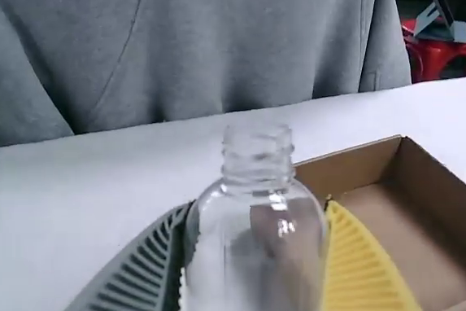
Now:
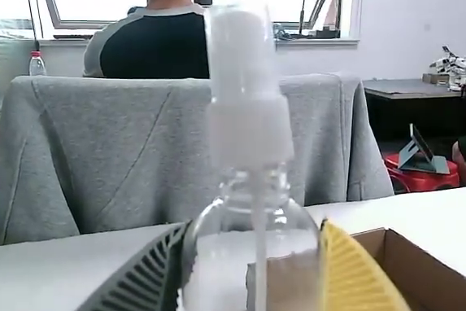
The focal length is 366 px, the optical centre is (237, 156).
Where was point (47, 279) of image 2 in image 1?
[43, 186]
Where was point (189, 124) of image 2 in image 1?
[179, 8]
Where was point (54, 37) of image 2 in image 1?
out of view
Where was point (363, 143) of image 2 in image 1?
[385, 27]
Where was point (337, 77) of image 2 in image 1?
out of view
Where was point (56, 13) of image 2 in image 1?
out of view
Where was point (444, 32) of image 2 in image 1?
out of view
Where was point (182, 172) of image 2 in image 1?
[175, 66]
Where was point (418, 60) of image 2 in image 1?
out of view
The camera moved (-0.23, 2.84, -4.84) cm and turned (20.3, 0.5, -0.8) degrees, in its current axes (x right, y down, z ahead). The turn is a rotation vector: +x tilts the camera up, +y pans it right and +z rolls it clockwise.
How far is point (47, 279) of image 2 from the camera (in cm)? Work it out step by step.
Match in image 1: (43, 186)
Lens distortion: small
With the camera's turn undone = (43, 186) rotated by (-20.3, -0.5, 0.8) degrees = (18, 324)
Shift in y = 324 - 279 = 45 px
Pixels from centre = 324 - 156 = 168 px
Depth = (focal length * move down - pixels from centre * move ahead) / shift = (366 * 2.84 - 168 * (-4.84)) / 45 = (1039.44 - (-813.12)) / 45 = 1852.56 / 45 = 41.2 cm
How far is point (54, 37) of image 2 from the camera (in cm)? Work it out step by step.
Match in image 1: out of view, so can't triangulate
Depth: about 186.1 cm
